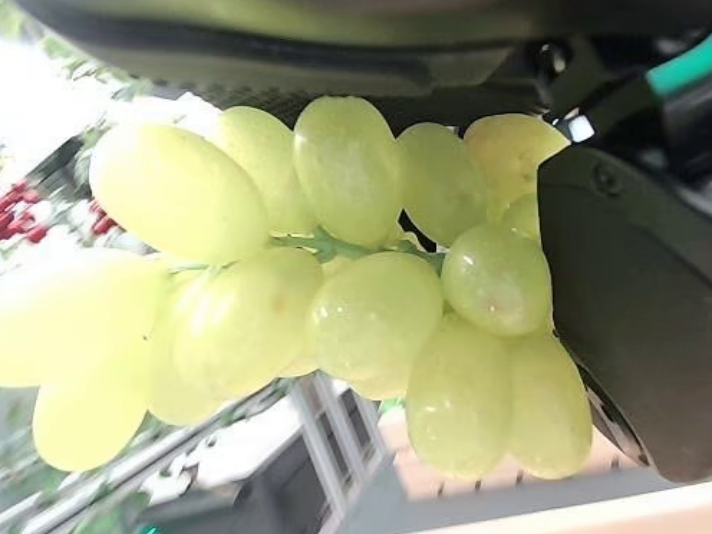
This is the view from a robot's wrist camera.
**Question:** Depth of the spot at pixel (356, 294) from the viewer? Answer in a sentence.
**Answer:** It's about 3.0 inches away.

**Question:** What distance separates the spot at pixel (572, 177) from the camera? Tell me briefly.
**Answer:** Roughly 2.5 inches from the viewpoint.

**Question:** What distance separates the spot at pixel (455, 228) from the camera? Answer in a sentence.
**Answer:** I'd say 3.5 inches.

**Question:** Is the spot at pixel (59, 432) less than 6 inches away from where the picture was taken? Return a boolean.
**Answer:** True

**Question:** How far off is the spot at pixel (455, 228) from the spot at pixel (287, 310)? Answer in a sentence.
**Answer:** That's roughly 1.5 inches.

**Question:** How distant is the spot at pixel (356, 294) from the spot at pixel (406, 135)? Tell me briefly.
**Answer:** roughly 1.3 inches

**Question:** Say the depth of the spot at pixel (401, 9). Answer in a sentence.
**Answer:** That's 1.9 inches.

**Question:** Depth reading at the spot at pixel (406, 135)? Tell me briefly.
**Answer:** Depth: 3.4 inches.

